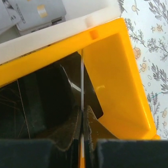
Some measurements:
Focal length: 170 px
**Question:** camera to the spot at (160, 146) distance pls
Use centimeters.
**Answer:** 3.3

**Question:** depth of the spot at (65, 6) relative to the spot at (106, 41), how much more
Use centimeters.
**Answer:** 4.5

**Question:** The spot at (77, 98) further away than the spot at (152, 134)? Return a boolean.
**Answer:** True

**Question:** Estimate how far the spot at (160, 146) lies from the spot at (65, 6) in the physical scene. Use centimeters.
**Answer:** 20.1

